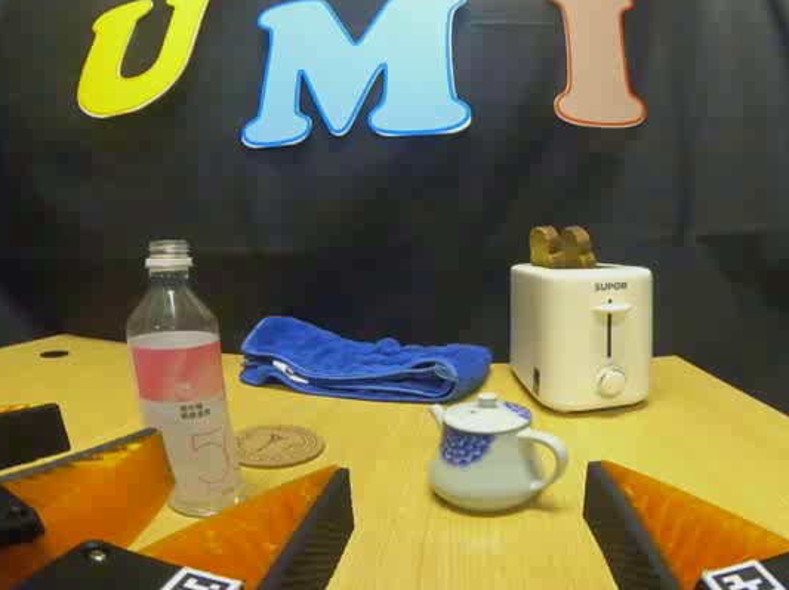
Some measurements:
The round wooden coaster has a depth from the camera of 369 mm.
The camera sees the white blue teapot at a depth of 284 mm.
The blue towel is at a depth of 595 mm.
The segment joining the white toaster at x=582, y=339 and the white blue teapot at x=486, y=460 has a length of 210 mm.
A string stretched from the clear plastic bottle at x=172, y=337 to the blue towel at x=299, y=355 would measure 372 mm.
